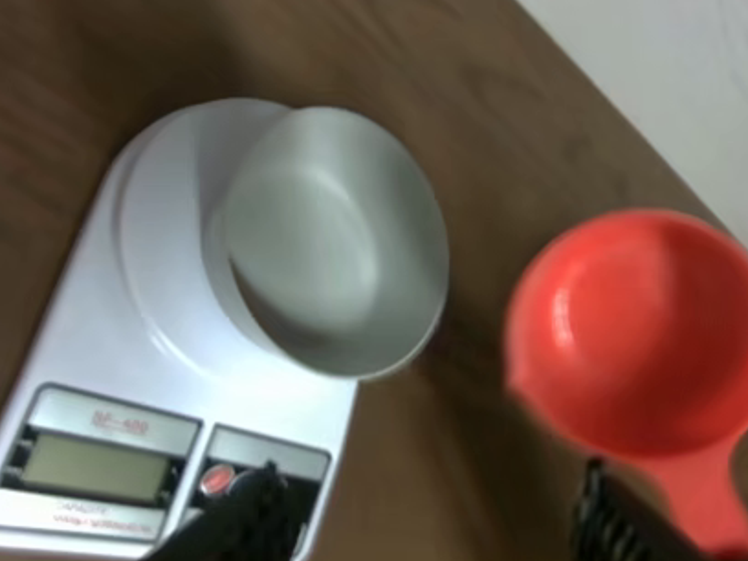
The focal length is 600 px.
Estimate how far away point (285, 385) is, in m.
0.300
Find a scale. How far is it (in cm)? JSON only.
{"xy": [154, 406], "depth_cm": 25.7}
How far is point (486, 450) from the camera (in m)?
0.436
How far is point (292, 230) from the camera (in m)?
0.296
